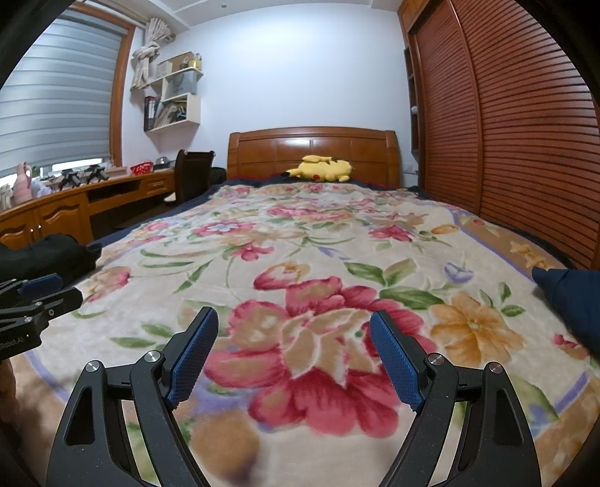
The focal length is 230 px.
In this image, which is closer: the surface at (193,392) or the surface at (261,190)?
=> the surface at (193,392)
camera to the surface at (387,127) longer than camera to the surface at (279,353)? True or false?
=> true
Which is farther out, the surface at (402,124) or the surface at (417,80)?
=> the surface at (402,124)
